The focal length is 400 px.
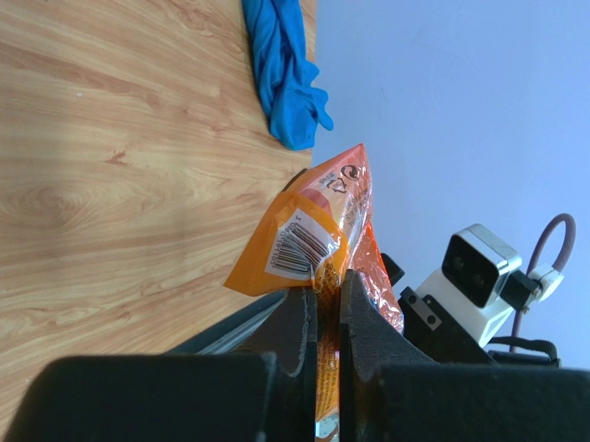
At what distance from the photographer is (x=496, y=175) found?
2.479 feet

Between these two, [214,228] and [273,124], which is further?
[273,124]

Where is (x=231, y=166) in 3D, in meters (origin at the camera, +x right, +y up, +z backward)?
(-0.084, 0.073, -0.547)

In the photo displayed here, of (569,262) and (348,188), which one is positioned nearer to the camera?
(348,188)

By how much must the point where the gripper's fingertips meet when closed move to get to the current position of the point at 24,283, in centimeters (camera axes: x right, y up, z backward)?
(-20.4, -2.4, -15.1)

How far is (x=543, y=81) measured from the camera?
71.0 cm

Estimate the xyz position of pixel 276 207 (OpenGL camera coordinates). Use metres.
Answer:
(-0.006, 0.005, -0.134)

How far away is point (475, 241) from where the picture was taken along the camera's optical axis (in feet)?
0.817

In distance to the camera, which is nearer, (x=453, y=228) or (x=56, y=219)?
(x=56, y=219)

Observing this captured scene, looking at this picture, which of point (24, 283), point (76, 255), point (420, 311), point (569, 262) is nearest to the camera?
point (420, 311)

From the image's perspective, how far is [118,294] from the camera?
14.89 inches

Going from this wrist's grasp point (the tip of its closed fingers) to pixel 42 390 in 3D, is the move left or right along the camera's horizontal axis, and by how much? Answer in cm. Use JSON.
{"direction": "left", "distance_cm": 3.4}

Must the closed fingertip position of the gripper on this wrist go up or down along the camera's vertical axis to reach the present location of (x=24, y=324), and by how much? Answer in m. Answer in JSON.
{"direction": "down", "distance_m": 0.054}

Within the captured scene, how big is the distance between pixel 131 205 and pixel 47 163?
8.9 centimetres

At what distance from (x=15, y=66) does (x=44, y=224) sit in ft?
0.359

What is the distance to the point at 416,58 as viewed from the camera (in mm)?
795

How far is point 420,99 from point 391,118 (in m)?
0.068

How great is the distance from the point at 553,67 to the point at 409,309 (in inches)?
26.93

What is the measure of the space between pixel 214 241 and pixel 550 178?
63.4cm

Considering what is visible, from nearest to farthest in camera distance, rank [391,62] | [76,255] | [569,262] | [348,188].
[348,188], [76,255], [569,262], [391,62]

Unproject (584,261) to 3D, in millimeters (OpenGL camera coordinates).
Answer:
(555, -78, -708)

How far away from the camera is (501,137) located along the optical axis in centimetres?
74.6

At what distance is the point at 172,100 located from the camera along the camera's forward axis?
430 mm

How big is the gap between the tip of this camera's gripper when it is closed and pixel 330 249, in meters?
0.026

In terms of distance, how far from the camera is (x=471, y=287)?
10.09 inches

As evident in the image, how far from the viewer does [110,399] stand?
33mm

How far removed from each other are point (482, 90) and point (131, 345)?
73.8cm
